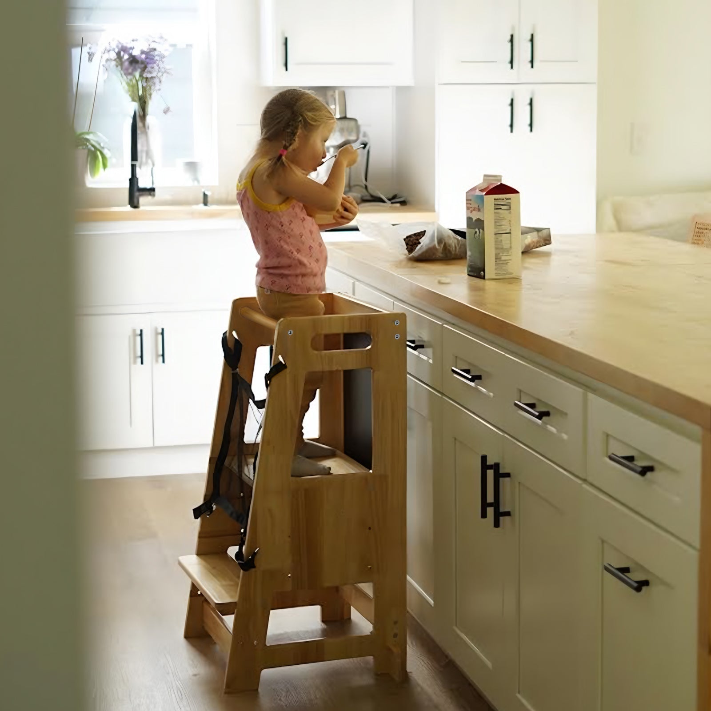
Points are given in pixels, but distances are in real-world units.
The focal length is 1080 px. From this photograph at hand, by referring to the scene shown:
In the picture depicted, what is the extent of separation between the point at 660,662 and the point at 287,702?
1095mm

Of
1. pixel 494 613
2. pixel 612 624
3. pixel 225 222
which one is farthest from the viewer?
pixel 225 222

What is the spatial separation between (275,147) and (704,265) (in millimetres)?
1016

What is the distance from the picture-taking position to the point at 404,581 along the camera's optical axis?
2342 millimetres

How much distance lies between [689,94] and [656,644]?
422cm

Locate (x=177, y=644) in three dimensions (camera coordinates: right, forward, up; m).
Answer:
(-0.43, 2.64, -0.71)

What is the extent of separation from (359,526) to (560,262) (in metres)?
0.85

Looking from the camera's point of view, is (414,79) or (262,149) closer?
(262,149)

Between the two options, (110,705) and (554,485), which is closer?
(554,485)

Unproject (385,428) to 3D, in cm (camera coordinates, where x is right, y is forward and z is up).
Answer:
(6, 228, -15)

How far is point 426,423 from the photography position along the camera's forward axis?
241 centimetres

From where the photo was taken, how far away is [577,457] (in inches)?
64.7

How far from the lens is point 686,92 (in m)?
5.14

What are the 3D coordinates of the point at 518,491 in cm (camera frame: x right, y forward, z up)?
(29, 192, -24)

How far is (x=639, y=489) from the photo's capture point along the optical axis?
144 centimetres

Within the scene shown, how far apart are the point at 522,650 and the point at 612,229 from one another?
3.25 meters

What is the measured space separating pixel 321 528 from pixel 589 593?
0.74 m

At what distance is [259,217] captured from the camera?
2377 mm

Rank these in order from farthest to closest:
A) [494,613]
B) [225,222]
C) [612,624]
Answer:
[225,222] > [494,613] > [612,624]

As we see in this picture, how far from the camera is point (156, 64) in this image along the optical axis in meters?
4.42

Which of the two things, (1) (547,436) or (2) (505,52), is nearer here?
(1) (547,436)

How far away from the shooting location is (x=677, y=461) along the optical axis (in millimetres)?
1325

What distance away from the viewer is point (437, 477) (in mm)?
2367
